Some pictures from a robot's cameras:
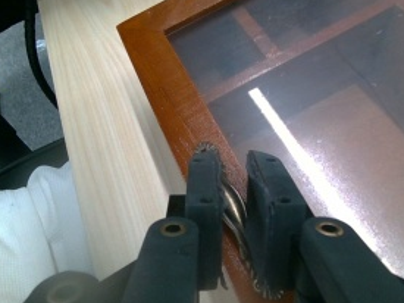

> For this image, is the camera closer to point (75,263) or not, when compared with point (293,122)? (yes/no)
no
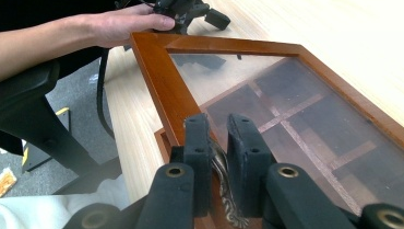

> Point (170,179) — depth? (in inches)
2.7 inches
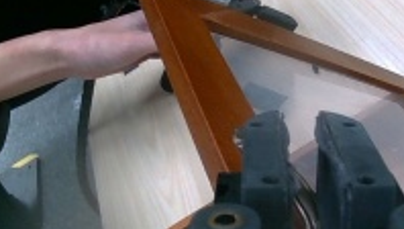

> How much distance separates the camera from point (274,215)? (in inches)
3.2 inches
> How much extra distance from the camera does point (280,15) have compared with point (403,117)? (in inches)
5.8 inches
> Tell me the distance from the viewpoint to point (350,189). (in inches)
3.1 inches
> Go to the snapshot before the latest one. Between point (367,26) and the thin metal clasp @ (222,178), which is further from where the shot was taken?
point (367,26)
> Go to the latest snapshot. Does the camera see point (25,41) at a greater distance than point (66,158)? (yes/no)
no
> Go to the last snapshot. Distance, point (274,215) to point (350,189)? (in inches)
0.6 inches
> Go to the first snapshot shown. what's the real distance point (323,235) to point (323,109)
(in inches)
4.7 inches
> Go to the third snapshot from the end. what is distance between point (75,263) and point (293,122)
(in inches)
8.5 inches
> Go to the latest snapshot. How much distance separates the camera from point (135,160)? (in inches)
18.2 inches
